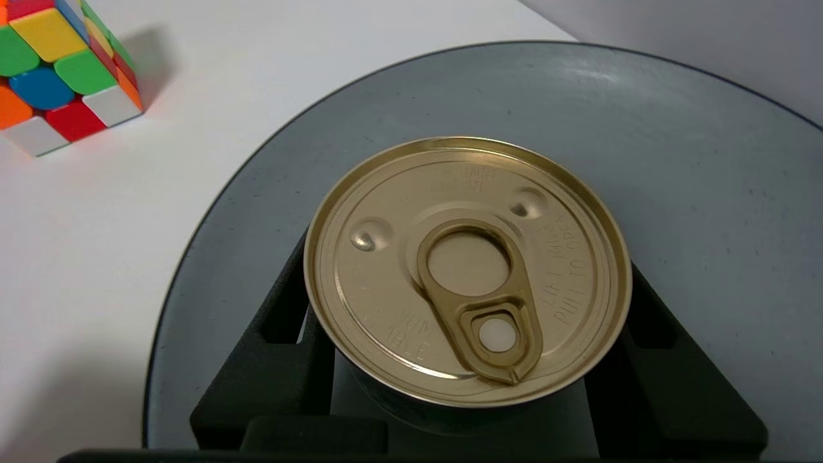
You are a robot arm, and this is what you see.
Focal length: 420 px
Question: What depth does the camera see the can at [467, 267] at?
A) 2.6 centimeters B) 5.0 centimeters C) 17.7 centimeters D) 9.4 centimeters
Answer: D) 9.4 centimeters

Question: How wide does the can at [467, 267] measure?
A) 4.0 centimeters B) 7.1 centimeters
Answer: B) 7.1 centimeters

